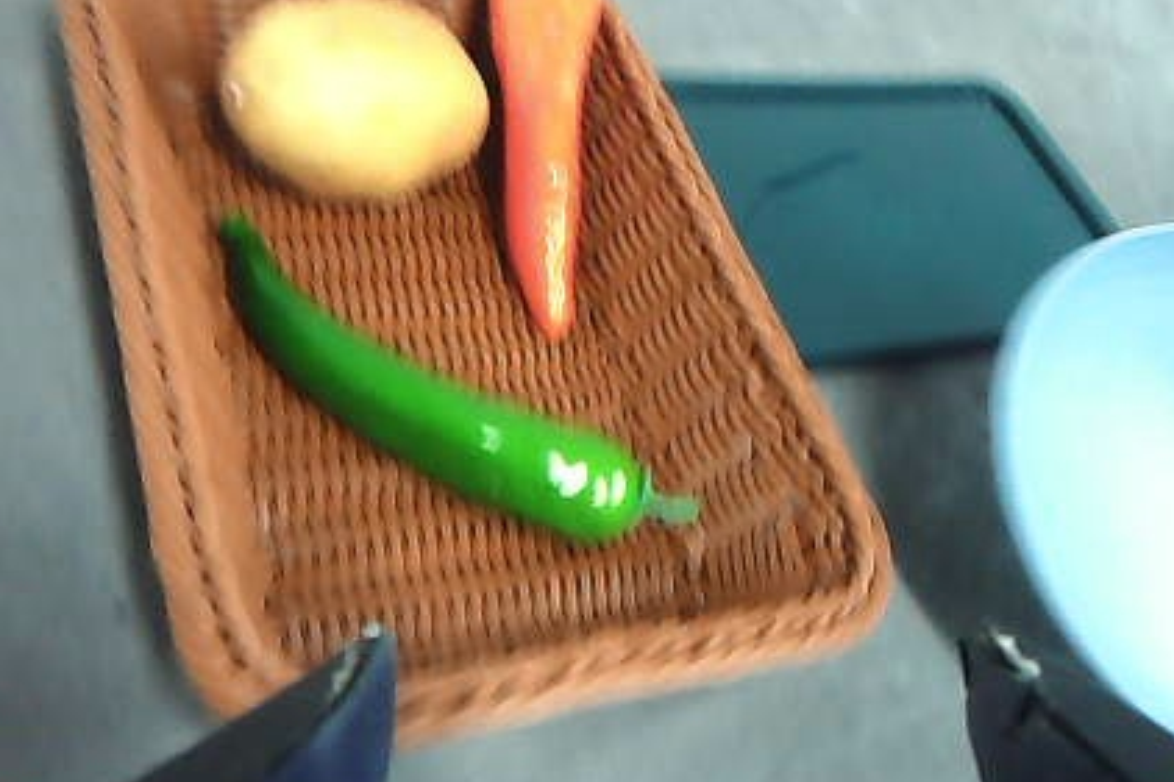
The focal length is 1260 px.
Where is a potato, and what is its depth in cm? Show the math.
Pixel: (351, 93)
Edge pixels: (221, 96), (485, 96)
Apparent span = 485 − 221 = 264 px
True span ≈ 8.5 cm
Depth = focal length × true span ÷ apparent span = 1260 × 8.5 ÷ 264 = 40.6 cm
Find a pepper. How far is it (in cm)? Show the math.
Pixel: (563, 477)
Edge pixels: (231, 283), (632, 524)
Apparent span = √((632 − 231)² + (524 − 283)²) = 468 px
True span ≈ 14.1 cm
Depth = focal length × true span ÷ apparent span = 1260 × 14.1 ÷ 468 = 38.0 cm
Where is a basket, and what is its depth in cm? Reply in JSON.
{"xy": [296, 538], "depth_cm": 35.4}
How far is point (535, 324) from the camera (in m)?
0.435
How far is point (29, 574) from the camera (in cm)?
33.2
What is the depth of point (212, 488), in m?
0.300
